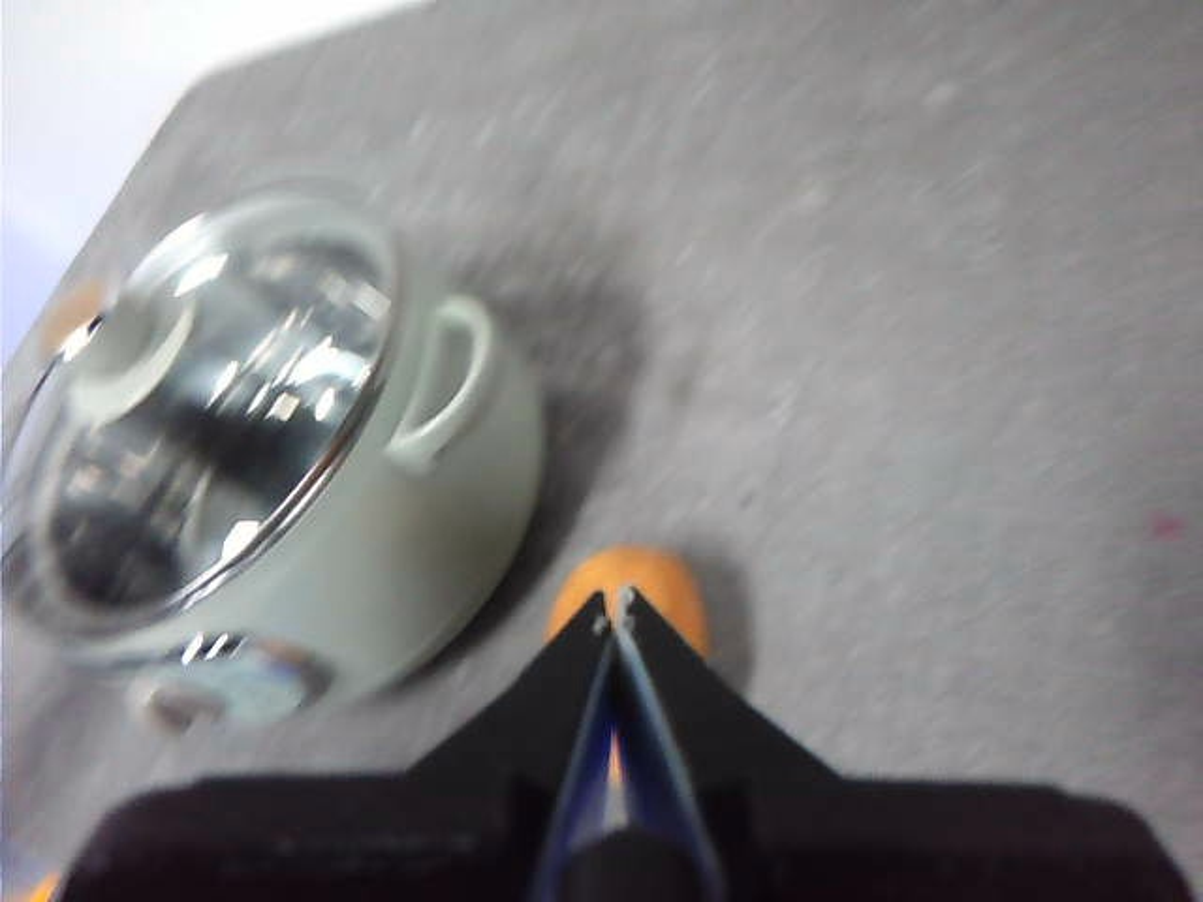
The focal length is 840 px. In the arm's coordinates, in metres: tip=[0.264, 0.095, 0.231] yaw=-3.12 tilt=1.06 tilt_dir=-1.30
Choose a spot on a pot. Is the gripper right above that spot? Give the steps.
Pot: pixel (378, 545)
Where the gripper would land: (864, 871)
Offset right in the picture ≈ -0.157 m
Offset up in the picture ≈ 0.111 m
Picture right, in the arm's axes = (cos(yaw), sin(yaw)) = (cos(-3.12), sin(-3.12)) = (-1.000, -0.022)
Picture up, in the arm's axes = (-sin(yaw), cos(yaw)) = (0.022, -1.000)
Move = offset right × picture right + offset up × picture up = -0.157 × (-1.000, -0.022) + 0.111 × (0.022, -1.000) = (0.159, -0.108) m
Target = tip + move = (0.264, 0.095) + (0.159, -0.108) = (0.423, -0.013) m
Distance to move = √(0.159² + (-0.108)²) = 0.192 m
Lined up (within 0.02 m)? 0.192 ≥ 0.02, so no
